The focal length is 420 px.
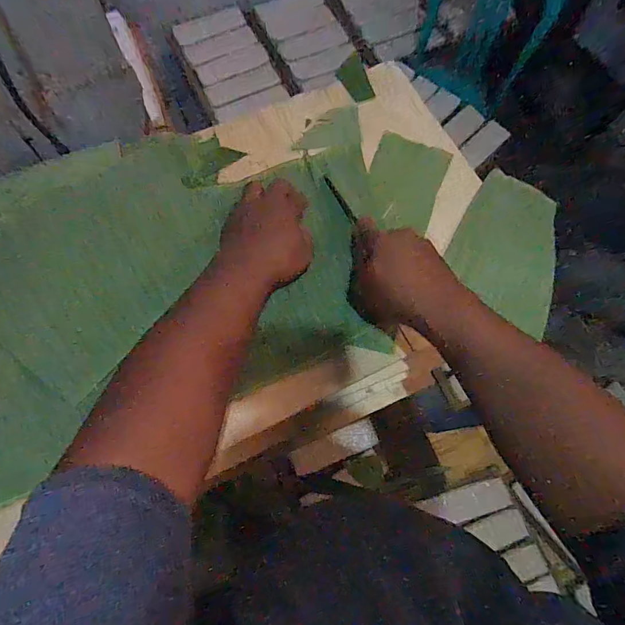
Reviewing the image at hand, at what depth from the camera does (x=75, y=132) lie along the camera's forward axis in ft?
1.70

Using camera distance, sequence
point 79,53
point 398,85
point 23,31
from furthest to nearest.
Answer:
point 398,85
point 79,53
point 23,31

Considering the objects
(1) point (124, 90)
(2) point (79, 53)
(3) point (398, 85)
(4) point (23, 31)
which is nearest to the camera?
(4) point (23, 31)

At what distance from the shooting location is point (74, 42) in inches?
19.26

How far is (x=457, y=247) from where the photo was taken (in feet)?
1.76

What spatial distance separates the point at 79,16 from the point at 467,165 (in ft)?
1.64

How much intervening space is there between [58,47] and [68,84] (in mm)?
36

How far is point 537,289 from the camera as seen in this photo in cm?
50.7

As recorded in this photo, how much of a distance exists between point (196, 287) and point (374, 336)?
20.4 cm

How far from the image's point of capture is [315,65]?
63.0cm

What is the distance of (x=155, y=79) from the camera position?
21.92 inches

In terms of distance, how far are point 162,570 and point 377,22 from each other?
27.15 inches

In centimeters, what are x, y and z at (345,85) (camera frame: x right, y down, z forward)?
(4.7, -32.3, 61.4)

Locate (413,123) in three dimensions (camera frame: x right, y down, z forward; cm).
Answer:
(13.8, -25.8, 58.5)

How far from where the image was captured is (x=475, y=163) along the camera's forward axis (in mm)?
573

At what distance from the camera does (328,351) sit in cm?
47.7

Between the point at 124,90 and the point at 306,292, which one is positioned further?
the point at 124,90

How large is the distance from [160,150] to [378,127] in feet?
0.96

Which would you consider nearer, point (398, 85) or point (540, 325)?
point (540, 325)

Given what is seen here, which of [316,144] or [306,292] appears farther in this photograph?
[316,144]

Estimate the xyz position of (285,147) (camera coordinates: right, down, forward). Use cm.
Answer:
(-3.7, -22.1, 57.2)

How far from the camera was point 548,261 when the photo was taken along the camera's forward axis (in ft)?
1.65

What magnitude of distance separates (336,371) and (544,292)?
0.27 meters
